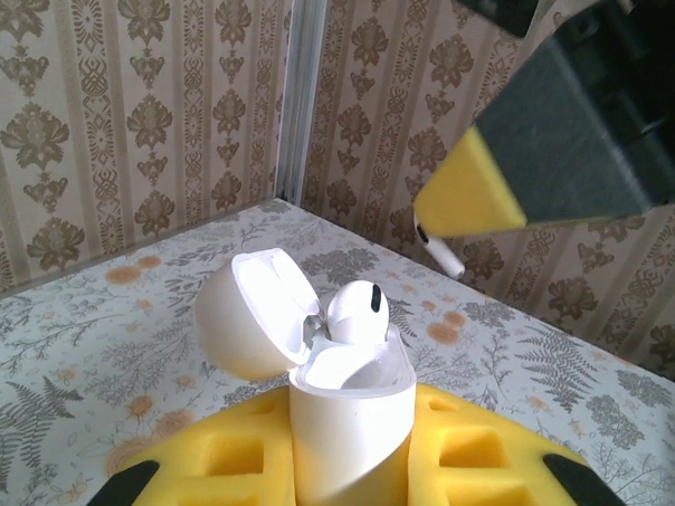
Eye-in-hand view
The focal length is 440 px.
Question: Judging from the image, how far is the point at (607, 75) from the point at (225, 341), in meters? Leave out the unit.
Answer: 0.131

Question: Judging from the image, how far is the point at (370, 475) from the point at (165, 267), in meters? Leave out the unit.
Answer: 0.561

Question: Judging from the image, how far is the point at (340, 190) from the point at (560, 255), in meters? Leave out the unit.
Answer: 0.393

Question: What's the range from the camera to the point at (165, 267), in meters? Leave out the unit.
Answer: 0.579

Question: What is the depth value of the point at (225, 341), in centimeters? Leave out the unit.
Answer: 6.6

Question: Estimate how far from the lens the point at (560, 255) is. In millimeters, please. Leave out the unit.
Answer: 628

